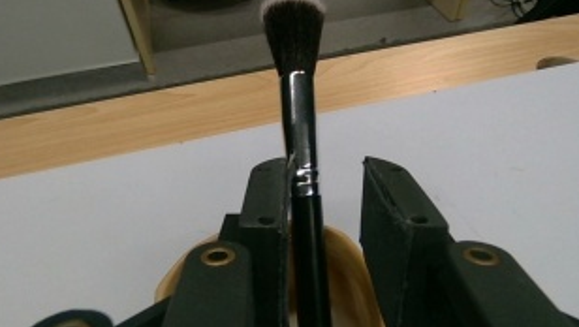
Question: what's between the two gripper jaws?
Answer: a brush with a black handle

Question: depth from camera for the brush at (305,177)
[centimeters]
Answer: 8.7 cm

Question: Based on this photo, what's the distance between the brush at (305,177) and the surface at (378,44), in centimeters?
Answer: 150.1 cm

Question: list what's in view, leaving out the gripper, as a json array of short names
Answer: ["makeup brush", "tan rounded container", "white table surface", "wooden table edge", "grey floor"]

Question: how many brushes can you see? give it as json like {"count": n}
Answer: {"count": 1}

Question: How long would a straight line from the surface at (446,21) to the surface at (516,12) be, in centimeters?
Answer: 31.1 cm

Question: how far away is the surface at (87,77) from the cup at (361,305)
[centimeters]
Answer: 142.9 cm

